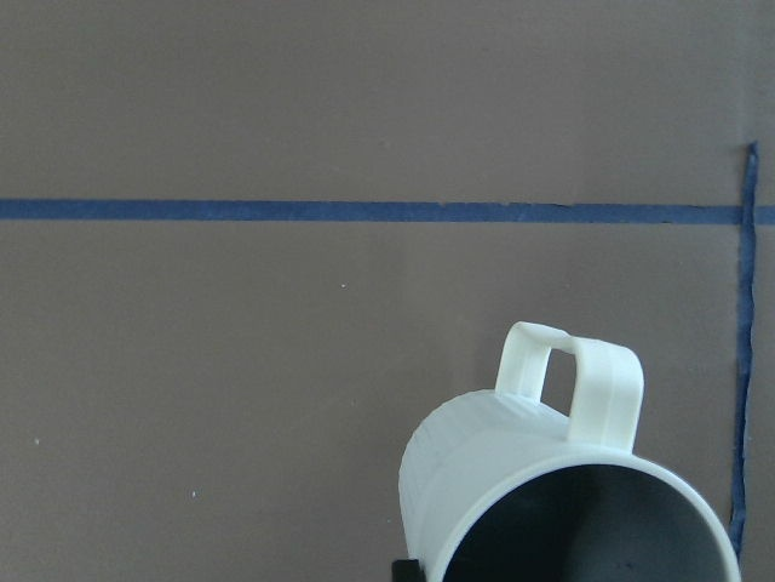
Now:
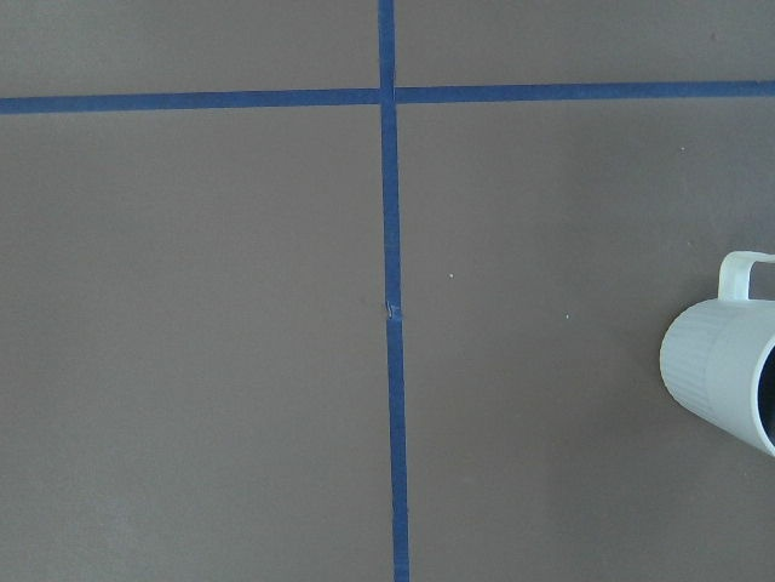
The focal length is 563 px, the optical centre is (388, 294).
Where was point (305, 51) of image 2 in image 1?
out of view
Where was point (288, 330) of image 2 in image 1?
out of view
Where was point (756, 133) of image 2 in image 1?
[437, 267]
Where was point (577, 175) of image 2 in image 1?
[205, 316]
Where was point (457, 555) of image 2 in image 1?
out of view
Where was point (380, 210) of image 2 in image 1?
out of view
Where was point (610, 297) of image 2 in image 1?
[251, 470]
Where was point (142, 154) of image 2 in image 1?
out of view
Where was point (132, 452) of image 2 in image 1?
out of view
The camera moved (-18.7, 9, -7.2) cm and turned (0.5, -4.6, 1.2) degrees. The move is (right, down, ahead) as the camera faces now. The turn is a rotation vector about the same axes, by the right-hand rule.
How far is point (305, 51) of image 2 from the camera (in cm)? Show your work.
Same point in image 1: out of view, so can't triangulate
Depth ≈ 34.7 cm
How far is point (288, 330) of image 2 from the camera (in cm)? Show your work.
Same point in image 1: out of view, so can't triangulate
Depth ≈ 35.6 cm
